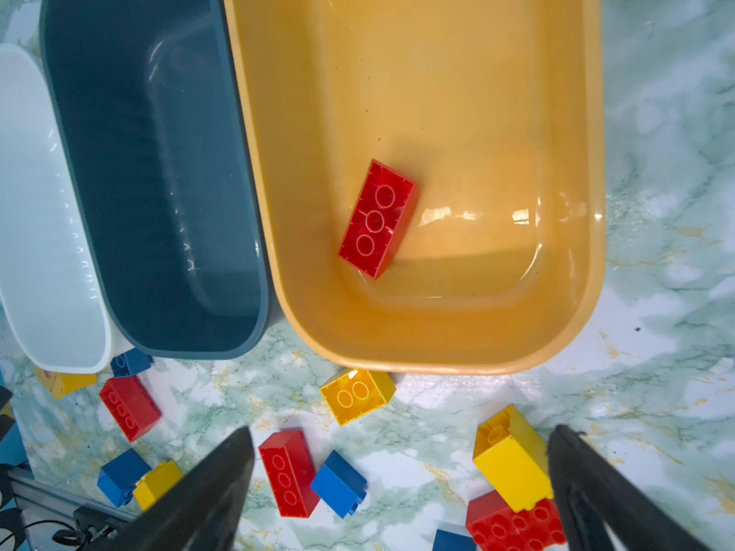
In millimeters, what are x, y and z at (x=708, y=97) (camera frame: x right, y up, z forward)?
(165, 82, 132)

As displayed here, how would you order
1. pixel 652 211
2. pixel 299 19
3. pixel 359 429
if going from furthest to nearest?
pixel 359 429
pixel 299 19
pixel 652 211

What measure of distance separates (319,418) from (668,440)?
9.67 inches

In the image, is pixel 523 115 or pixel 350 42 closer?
pixel 523 115

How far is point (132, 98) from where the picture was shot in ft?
0.90

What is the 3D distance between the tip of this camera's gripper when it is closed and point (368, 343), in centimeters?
8.8

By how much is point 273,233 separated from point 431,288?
105 millimetres

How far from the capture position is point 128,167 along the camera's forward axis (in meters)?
0.27

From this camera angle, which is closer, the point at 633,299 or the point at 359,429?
the point at 633,299

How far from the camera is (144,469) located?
1.345ft

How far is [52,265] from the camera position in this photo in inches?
14.23

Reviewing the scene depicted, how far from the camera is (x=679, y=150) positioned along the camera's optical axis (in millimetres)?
140

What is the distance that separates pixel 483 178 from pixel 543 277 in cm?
6.5

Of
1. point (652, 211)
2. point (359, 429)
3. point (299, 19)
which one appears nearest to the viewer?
point (652, 211)

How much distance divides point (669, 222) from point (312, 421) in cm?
28.9

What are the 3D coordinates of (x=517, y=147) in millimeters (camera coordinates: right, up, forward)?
(87, 69, 169)

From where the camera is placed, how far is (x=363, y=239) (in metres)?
0.20

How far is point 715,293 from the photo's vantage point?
5.67 inches

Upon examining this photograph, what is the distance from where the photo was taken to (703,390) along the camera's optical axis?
154mm

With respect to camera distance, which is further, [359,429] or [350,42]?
[359,429]

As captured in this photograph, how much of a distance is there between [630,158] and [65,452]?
0.74m

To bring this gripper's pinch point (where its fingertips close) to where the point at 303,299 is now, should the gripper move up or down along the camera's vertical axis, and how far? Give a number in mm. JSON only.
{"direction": "up", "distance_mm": 35}

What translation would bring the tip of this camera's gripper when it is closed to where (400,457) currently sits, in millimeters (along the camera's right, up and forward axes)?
(19, -89, 156)

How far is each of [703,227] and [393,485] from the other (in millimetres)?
266

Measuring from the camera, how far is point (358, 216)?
0.20 meters

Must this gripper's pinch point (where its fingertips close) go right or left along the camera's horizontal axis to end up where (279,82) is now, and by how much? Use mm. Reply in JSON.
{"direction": "left", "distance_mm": 59}

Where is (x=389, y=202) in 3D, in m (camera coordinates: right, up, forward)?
(0.015, 0.042, 0.186)
